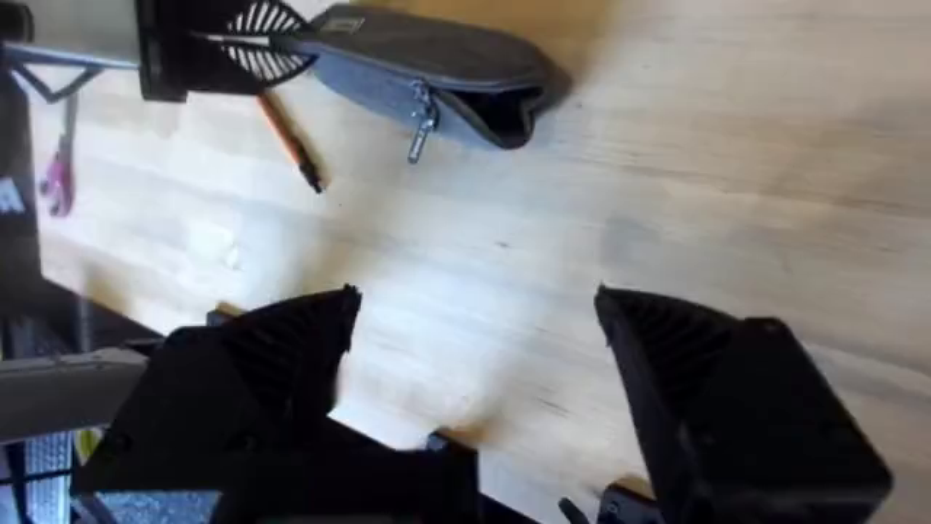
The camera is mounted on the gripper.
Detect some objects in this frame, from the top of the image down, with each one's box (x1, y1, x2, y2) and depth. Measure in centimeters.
- orange pen: [259, 92, 323, 194], 55.0 cm
- pink scissors: [39, 93, 77, 217], 81.8 cm

